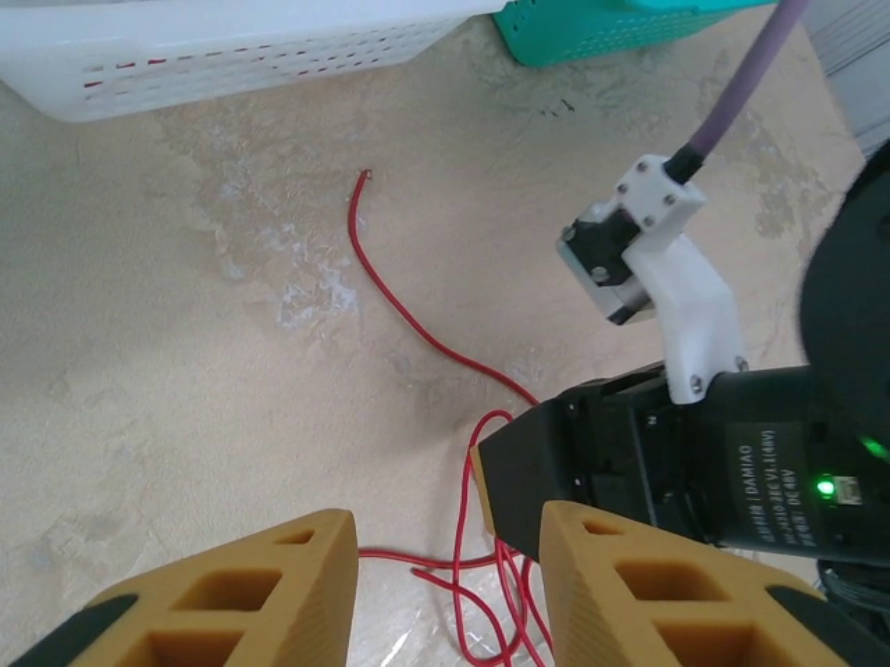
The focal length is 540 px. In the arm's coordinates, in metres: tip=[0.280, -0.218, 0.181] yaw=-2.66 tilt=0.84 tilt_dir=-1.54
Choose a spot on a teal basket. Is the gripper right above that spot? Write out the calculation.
Teal basket: pixel (545, 31)
Going straight down, the gripper lands at: (276, 501)
Error right in the image ≈ 0.121 m
Error up in the image ≈ 0.265 m
Image right, in the arm's axes = (cos(yaw), sin(yaw)) = (cos(-2.66), sin(-2.66)) = (-0.886, -0.463)
Image up, in the arm's axes = (-sin(yaw), cos(yaw)) = (0.463, -0.886)
Move = error right × image right + error up × image up = 0.121 × (-0.886, -0.463) + 0.265 × (0.463, -0.886) = (0.015, -0.291) m
Goal = tip + move = (0.280, -0.218) + (0.015, -0.291) = (0.295, -0.509) m
Distance to move = √(0.015² + (-0.291)²) = 0.291 m
Lined up (within 0.02 m)? 0.291 ≥ 0.02, so no
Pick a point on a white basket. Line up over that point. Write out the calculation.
White basket: pixel (100, 45)
Going straight down, the gripper lands at: (276, 501)
Error right in the image ≈ -0.077 m
Error up in the image ≈ 0.121 m
Image right, in the arm's axes = (cos(yaw), sin(yaw)) = (cos(-2.66), sin(-2.66)) = (-0.886, -0.463)
Image up, in the arm's axes = (-sin(yaw), cos(yaw)) = (0.463, -0.886)
Move = error right × image right + error up × image up = -0.077 × (-0.886, -0.463) + 0.121 × (0.463, -0.886) = (0.124, -0.072) m
Goal = tip + move = (0.280, -0.218) + (0.124, -0.072) = (0.404, -0.290) m
Distance to move = √(0.124² + (-0.072)²) = 0.143 m
Lined up to begin with (within 0.02 m)? 0.143 ≥ 0.02, so no
